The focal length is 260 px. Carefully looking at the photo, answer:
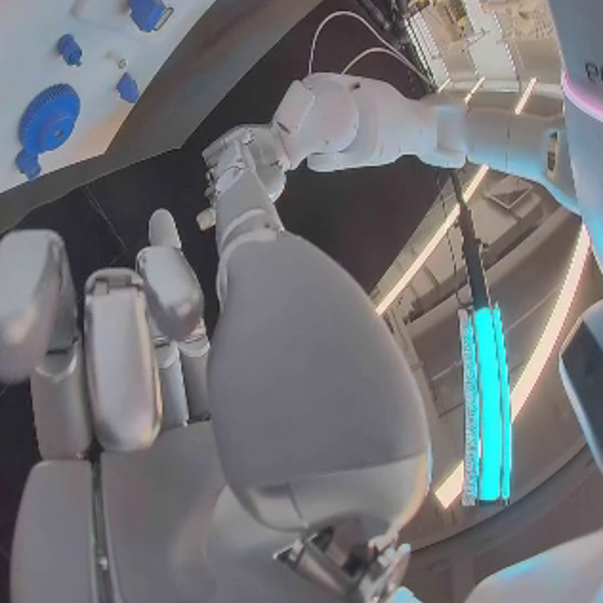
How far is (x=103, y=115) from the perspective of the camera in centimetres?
20.1

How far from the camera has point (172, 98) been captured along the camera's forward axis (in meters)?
0.335

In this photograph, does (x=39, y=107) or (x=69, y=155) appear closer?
(x=39, y=107)

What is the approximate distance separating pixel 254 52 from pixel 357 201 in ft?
2.953

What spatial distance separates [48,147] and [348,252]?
130.2 cm

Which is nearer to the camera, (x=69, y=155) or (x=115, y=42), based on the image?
(x=115, y=42)

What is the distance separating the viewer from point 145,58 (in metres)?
0.187

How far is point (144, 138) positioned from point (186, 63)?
16.1 centimetres

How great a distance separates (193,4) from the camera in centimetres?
16.7

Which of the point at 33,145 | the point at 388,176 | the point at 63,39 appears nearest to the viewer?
the point at 63,39

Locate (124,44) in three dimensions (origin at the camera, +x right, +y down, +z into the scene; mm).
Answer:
(-147, -185, 143)

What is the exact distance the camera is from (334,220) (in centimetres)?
126.3

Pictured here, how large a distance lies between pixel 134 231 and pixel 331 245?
0.914 meters

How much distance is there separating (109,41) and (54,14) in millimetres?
71

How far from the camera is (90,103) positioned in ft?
0.537

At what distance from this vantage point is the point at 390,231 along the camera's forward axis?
141.5 cm

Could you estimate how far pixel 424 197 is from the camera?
1457 mm

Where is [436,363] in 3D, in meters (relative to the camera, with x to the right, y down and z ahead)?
(1.514, 0.564, 2.744)

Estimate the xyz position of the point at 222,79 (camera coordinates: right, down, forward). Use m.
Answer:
(-0.155, -0.392, 0.459)

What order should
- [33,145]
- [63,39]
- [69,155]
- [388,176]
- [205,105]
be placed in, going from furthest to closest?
[388,176] → [205,105] → [69,155] → [33,145] → [63,39]

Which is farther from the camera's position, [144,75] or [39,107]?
[144,75]

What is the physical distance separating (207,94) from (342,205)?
885 mm

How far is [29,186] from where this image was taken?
157 millimetres
